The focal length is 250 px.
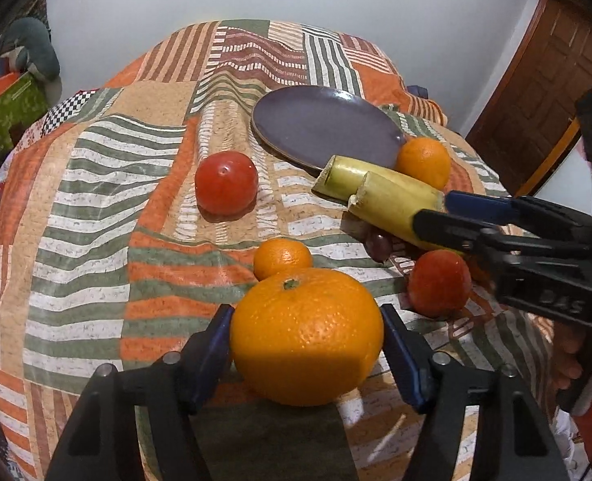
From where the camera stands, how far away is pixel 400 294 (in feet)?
0.524

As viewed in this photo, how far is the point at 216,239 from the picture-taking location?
17.5cm

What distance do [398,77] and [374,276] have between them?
1.780 feet

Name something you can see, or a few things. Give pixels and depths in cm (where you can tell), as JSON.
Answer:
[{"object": "small mandarin", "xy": [281, 258], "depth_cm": 13.8}, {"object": "wooden door", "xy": [544, 103]}]

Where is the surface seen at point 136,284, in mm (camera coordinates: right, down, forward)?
(-97, 26, 129)

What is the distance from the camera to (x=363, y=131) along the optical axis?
0.293 metres

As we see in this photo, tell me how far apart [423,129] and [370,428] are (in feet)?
1.404

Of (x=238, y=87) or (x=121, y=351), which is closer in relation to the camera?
(x=121, y=351)

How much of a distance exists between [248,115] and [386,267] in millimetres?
237

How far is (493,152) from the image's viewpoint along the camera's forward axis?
1.491m

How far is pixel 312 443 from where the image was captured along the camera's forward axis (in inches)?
3.31

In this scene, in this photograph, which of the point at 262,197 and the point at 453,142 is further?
the point at 453,142

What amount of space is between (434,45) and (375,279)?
70.49 inches

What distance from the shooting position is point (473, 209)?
145mm

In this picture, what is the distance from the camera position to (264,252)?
14.1 cm

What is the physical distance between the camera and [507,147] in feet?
4.426

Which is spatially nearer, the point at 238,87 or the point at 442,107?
the point at 238,87

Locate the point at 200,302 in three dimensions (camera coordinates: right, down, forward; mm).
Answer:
(-55, 35, 134)
